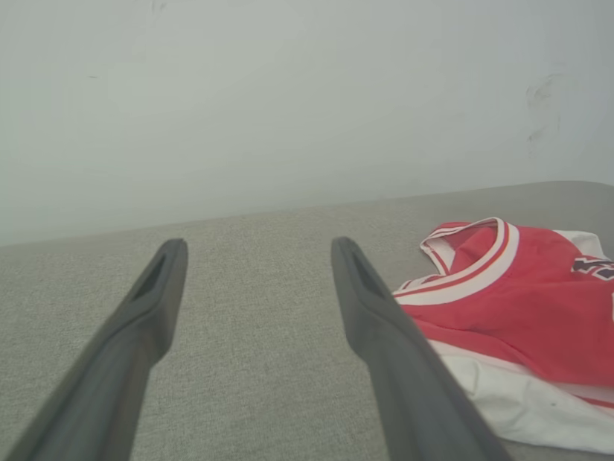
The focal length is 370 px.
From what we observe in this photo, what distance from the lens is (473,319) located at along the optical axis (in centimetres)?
26.3

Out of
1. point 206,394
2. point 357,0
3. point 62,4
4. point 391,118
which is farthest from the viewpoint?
point 391,118

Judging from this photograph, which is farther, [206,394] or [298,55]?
[298,55]

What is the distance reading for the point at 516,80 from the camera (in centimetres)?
72.6

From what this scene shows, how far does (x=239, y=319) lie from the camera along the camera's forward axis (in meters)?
0.289

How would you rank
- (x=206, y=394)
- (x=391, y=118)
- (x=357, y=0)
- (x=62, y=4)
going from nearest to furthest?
(x=206, y=394), (x=62, y=4), (x=357, y=0), (x=391, y=118)

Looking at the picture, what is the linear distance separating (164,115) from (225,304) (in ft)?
1.235

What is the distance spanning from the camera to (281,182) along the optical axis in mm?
663

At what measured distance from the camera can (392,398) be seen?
0.225 ft

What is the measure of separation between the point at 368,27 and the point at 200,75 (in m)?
0.282

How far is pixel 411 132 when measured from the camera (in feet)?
2.313

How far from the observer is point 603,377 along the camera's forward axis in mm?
216

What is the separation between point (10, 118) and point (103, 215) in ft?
0.639

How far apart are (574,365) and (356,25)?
54.7cm

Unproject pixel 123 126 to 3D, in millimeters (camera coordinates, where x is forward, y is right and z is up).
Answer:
(534, -283, 160)

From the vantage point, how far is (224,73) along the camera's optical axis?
21.54 inches

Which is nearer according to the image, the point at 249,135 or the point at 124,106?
the point at 124,106

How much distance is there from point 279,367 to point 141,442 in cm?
9.5

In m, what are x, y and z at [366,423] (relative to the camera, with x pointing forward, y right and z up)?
(0.222, 0.036, -0.116)

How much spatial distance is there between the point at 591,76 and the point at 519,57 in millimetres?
210

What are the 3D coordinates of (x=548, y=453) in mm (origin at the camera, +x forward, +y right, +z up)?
(217, 139, -128)

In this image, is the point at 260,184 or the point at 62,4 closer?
the point at 62,4

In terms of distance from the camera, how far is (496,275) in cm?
27.7
